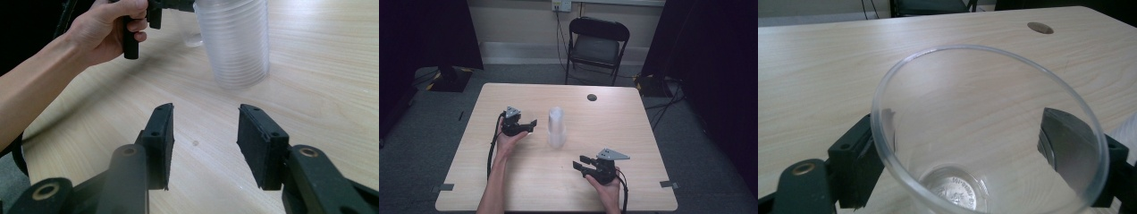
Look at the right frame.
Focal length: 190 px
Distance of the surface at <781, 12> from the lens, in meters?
about 1.040 meters
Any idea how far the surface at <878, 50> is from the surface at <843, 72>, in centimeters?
about 5.6 centimeters
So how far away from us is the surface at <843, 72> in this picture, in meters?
about 0.204 meters
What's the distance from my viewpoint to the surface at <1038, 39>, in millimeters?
about 322 millimeters
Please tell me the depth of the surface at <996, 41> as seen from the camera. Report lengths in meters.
about 0.297 meters
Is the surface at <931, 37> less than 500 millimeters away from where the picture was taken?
yep
